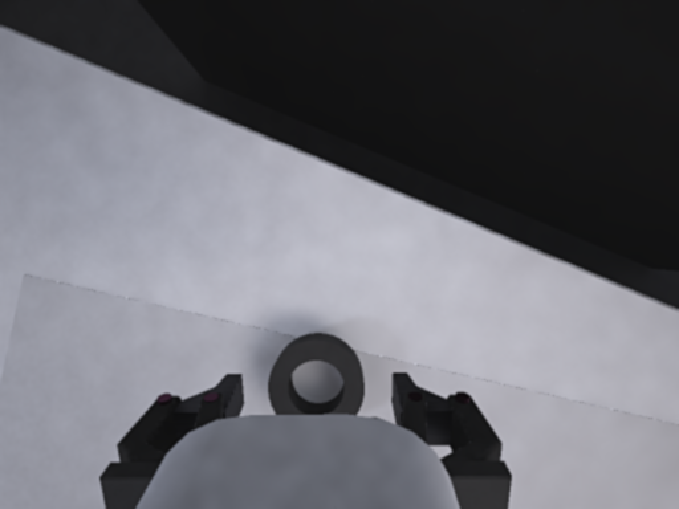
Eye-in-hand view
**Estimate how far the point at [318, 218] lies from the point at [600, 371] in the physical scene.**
19.7 cm

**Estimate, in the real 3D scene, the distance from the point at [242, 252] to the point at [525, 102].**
44.4 cm

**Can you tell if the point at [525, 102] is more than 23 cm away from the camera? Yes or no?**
Yes

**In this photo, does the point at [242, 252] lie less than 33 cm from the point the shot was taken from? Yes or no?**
Yes

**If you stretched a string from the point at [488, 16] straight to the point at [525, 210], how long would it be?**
70.4 cm

